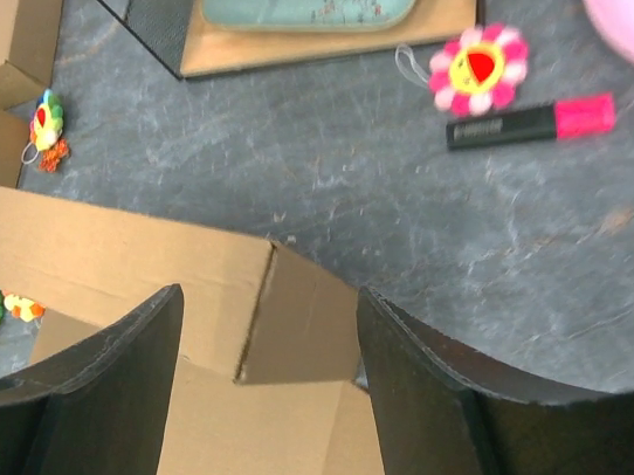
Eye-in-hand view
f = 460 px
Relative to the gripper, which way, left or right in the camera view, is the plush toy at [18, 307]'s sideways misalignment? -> Left
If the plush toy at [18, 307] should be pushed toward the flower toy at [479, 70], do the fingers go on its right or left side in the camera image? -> Left
